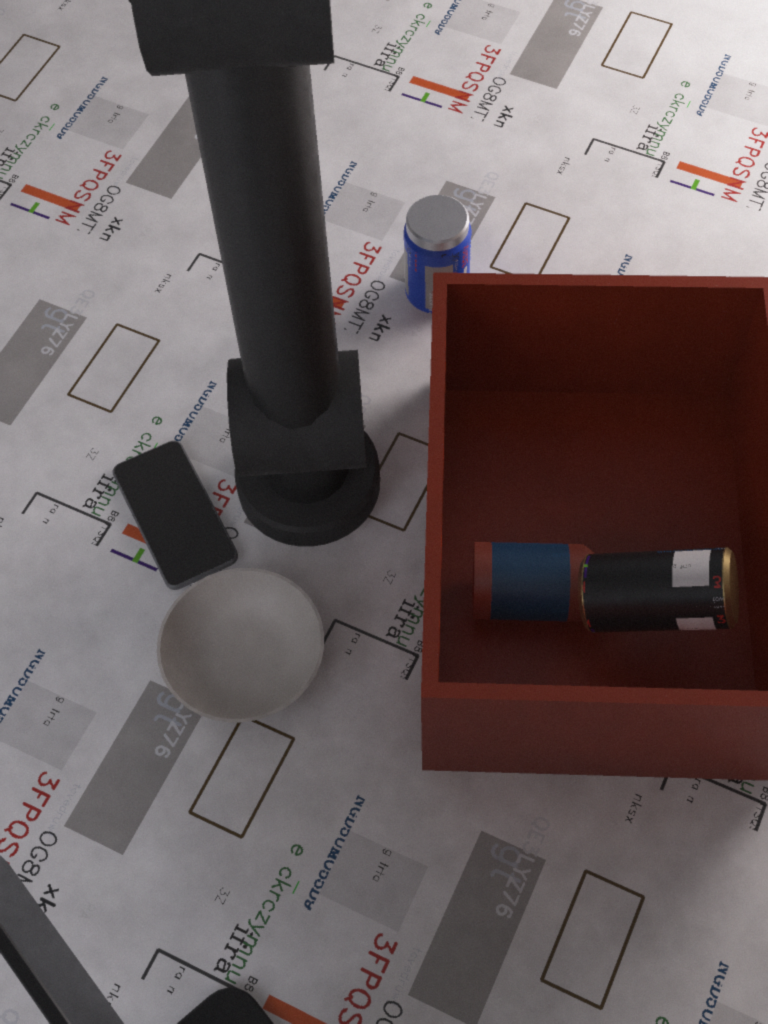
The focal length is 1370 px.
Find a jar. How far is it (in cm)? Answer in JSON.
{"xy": [434, 245], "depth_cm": 130.8}
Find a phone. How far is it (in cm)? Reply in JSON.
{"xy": [175, 515], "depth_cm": 128.9}
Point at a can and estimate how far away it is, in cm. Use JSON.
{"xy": [659, 590], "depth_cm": 109.9}
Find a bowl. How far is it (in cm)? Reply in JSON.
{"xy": [240, 645], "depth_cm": 122.7}
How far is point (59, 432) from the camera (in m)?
1.348
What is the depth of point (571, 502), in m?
1.289
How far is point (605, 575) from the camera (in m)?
1.119
